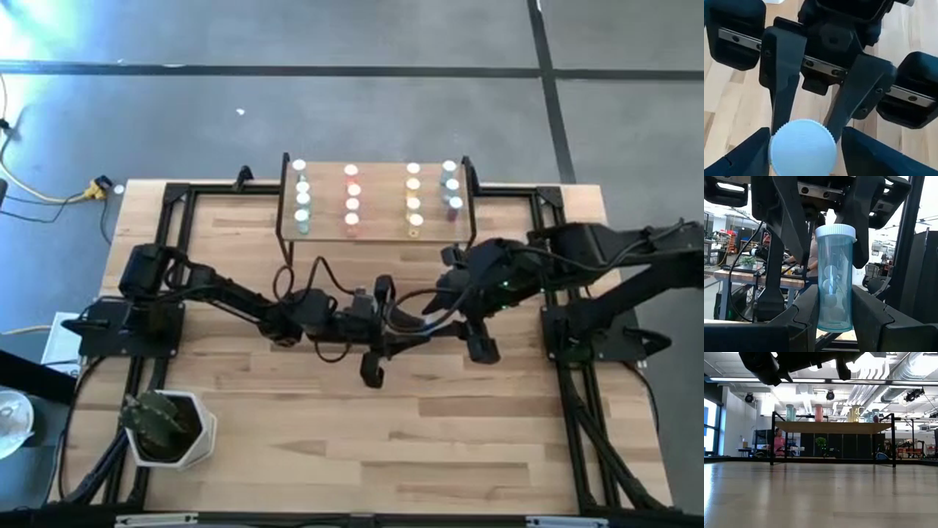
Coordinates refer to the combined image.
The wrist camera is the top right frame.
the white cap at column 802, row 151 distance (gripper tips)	1.7 cm
